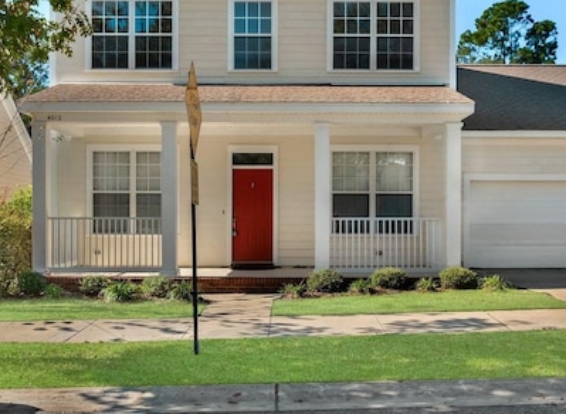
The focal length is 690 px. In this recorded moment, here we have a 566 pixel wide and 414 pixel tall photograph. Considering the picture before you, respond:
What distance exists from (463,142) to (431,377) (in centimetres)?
1003

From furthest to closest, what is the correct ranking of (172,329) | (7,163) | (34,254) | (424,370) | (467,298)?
1. (7,163)
2. (34,254)
3. (467,298)
4. (172,329)
5. (424,370)

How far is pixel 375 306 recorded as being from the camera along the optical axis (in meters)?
11.1

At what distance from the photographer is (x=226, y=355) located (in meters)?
7.84

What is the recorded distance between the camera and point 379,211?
15.4m

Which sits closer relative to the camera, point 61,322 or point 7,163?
point 61,322

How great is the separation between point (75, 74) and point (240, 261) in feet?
17.7

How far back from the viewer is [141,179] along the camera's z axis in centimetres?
1571

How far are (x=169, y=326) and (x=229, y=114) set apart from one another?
5065 millimetres

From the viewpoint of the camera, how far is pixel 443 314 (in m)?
10.3

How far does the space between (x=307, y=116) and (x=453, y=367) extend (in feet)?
24.4

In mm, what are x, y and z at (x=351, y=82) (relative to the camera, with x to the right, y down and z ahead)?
(1497, -2714, 15197)

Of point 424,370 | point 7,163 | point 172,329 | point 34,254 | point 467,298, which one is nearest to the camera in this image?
point 424,370

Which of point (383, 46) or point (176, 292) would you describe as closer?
point (176, 292)

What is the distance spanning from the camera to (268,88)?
47.8ft

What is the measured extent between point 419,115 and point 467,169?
10.6 ft

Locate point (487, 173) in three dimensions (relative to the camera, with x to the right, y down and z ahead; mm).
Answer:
(4756, -782, 15831)

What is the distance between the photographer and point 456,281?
41.9ft

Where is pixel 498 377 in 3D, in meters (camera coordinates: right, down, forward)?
(2.11, 1.68, 6.60)

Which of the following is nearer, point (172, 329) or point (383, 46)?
point (172, 329)

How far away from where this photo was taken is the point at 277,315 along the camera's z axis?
10645 millimetres

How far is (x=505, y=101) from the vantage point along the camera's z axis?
56.0ft

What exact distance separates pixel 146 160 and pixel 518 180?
27.8 ft
